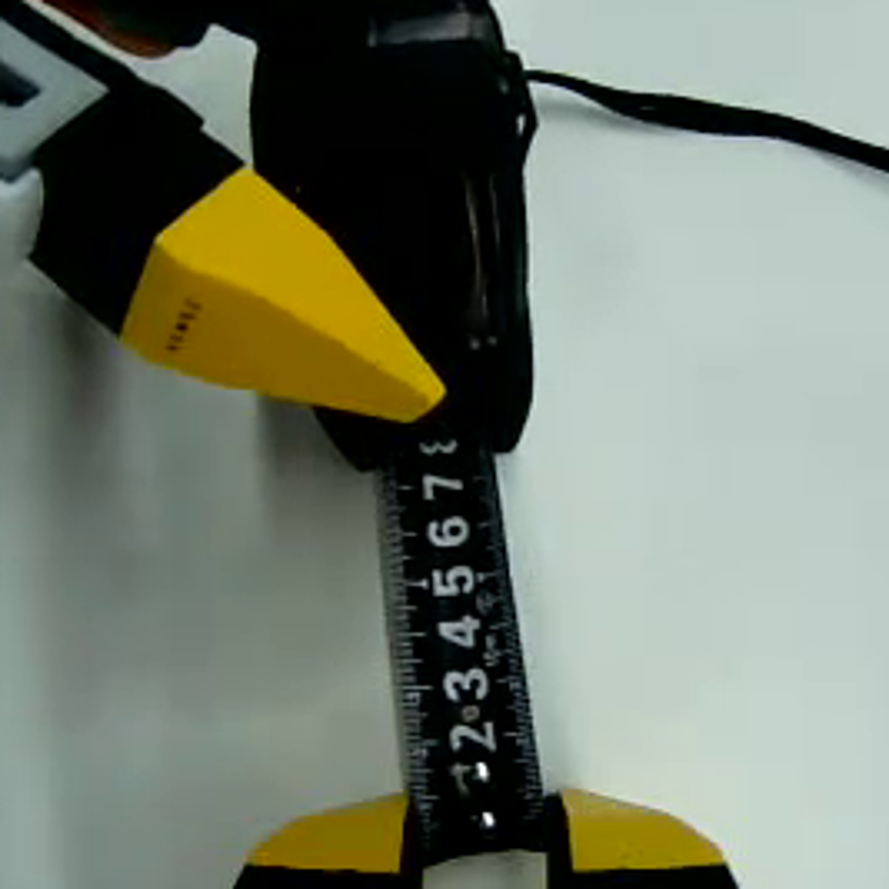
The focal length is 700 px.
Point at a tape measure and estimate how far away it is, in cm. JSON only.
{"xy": [471, 760], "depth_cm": 11.4}
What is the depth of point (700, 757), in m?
0.126
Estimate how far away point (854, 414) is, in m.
0.154
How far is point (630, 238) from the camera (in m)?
0.178
